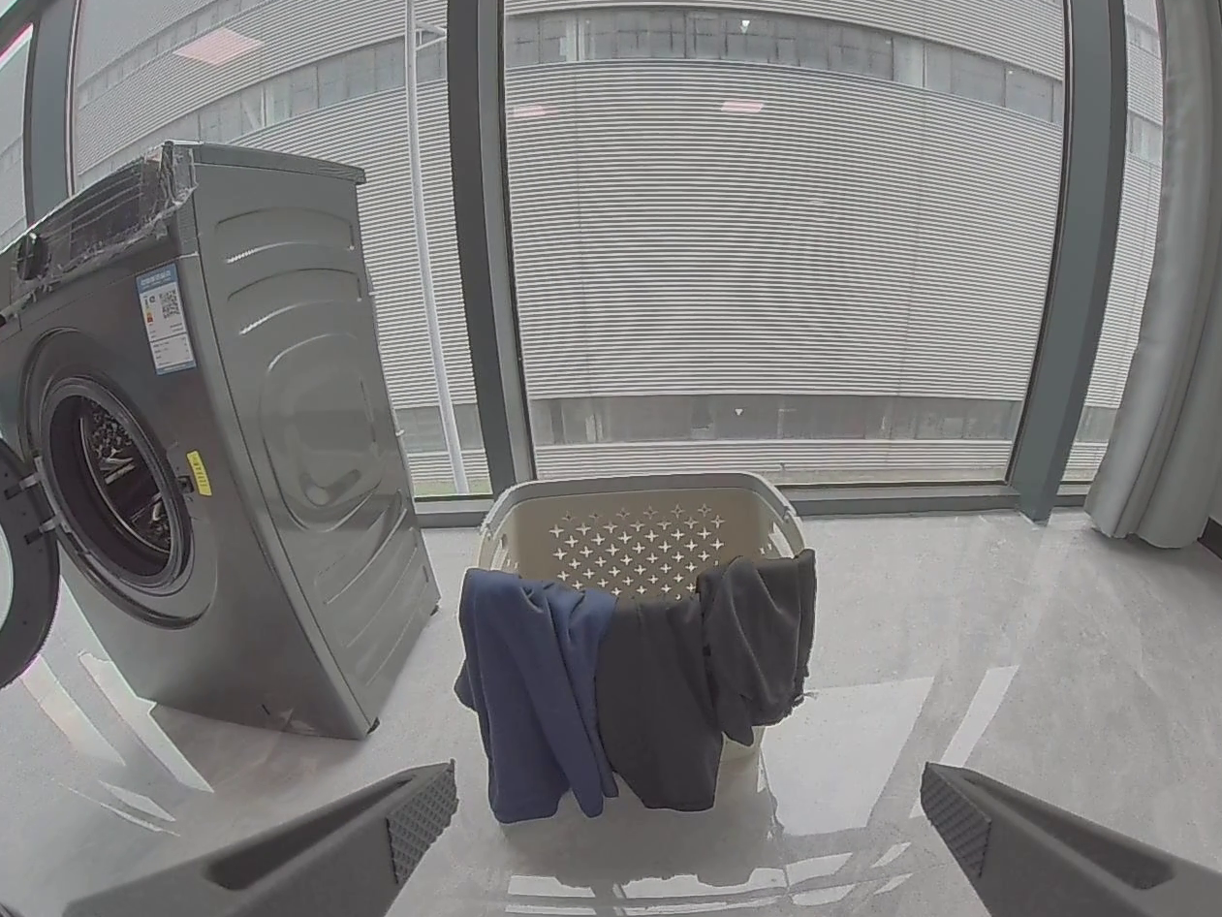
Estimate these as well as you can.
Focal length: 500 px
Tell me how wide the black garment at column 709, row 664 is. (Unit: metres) About 0.225 m.
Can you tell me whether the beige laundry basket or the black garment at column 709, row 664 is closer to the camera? The black garment.
